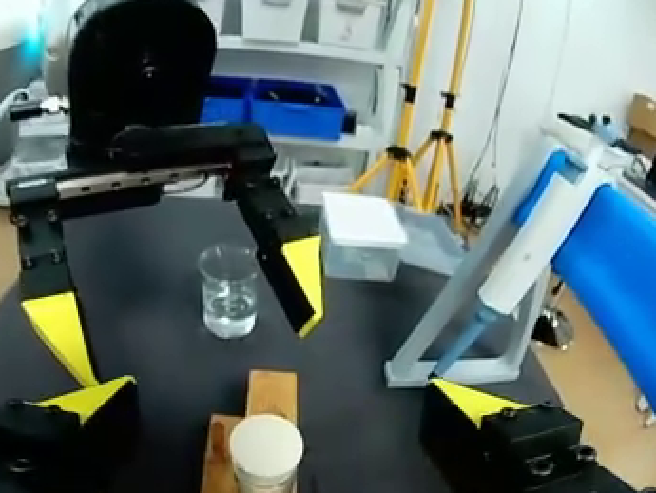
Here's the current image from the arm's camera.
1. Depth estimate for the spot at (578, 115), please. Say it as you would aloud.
Two hundred forty centimetres.
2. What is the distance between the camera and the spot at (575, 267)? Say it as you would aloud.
Twenty-three centimetres.
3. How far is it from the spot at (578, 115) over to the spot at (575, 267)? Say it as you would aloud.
Two hundred ninety-two centimetres.
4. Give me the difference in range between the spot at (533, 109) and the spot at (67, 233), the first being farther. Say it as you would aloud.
One hundred eighty-four centimetres.
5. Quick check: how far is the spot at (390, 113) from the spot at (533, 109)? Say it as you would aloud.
One hundred nine centimetres.
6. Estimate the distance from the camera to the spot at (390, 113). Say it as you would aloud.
Two hundred fifteen centimetres.
